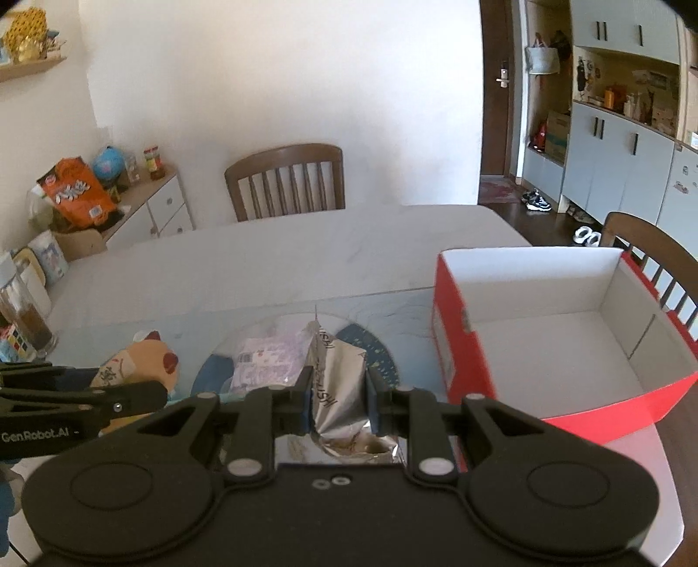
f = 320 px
The depth of the surface at (548, 89) is 198.5 cm.
As far as I can tell, the surface at (274, 257) is 56.6 cm from the camera.
Measured from the camera, the surface at (406, 77) is 101.5 cm away.
The 3D distance between the surface at (554, 96) and the surface at (389, 88) comes to 211.6 cm.
The surface at (274, 257) and the surface at (548, 89) are 298.2 cm apart.
Between the surface at (444, 552) and the surface at (554, 96), the one more in the foreground is the surface at (444, 552).
From the surface at (406, 77) to the surface at (355, 358) it is 125.7 cm.
